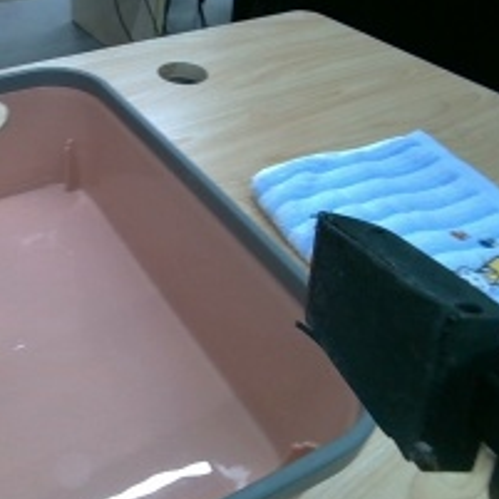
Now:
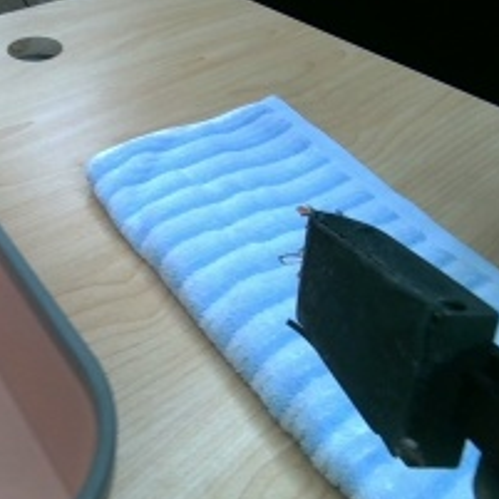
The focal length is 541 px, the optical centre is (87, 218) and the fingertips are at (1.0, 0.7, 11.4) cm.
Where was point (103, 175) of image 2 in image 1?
[269, 188]
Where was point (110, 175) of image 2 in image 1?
[276, 188]
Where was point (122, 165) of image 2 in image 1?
[287, 181]
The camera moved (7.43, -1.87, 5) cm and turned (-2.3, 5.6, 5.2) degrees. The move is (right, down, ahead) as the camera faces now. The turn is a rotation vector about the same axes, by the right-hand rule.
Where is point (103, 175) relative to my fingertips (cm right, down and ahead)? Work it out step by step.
Same point in image 1: (269, 188)
Lens distortion: small
With the camera's turn undone = (269, 188) rotated by (2.3, -5.6, -5.2) degrees = (208, 154)
Shift in x = 208 - 103 = 105 px
Pixels from centre = 208 - 87 = 121 px
Depth = (focal length * move right - pixels from centre * move ahead) / shift = (541 * 7.43 - 121 * 5) / 105 = (4019.63 - 605) / 105 = 3414.63 / 105 = 32.5 cm
Right of the camera = (x - centre x) * depth / focal length = (103 - 87) * 32.5 / 541 = 1.0 cm
Down from the camera = (y - centre y) * depth / focal length = (175 - 218) * 32.5 / 541 = -2.6 cm
From the fingertips = (right, down, depth) - fingertips = (1.0, -2.6, 32.5) - (1.0, 0.7, 11.4) = (0.0, -3.3, 21.1) cm
Between the fingers? no
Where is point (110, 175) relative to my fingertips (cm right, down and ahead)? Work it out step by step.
Same point in image 1: (276, 188)
Lens distortion: small
With the camera's turn undone = (276, 188) rotated by (2.3, -5.6, -5.2) degrees = (215, 153)
Shift in x = 215 - 110 = 105 px
Pixels from centre = 215 - 87 = 128 px
Depth = (focal length * move right - pixels from centre * move ahead) / shift = (541 * 7.43 - 128 * 5) / 105 = (4019.63 - 640) / 105 = 3379.63 / 105 = 32.2 cm
Right of the camera = (x - centre x) * depth / focal length = (110 - 87) * 32.2 / 541 = 1.4 cm
Down from the camera = (y - centre y) * depth / focal length = (175 - 218) * 32.2 / 541 = -2.6 cm
From the fingertips = (right, down, depth) - fingertips = (1.4, -2.6, 32.2) - (1.0, 0.7, 11.4) = (0.4, -3.3, 20.8) cm
Between the fingers? no
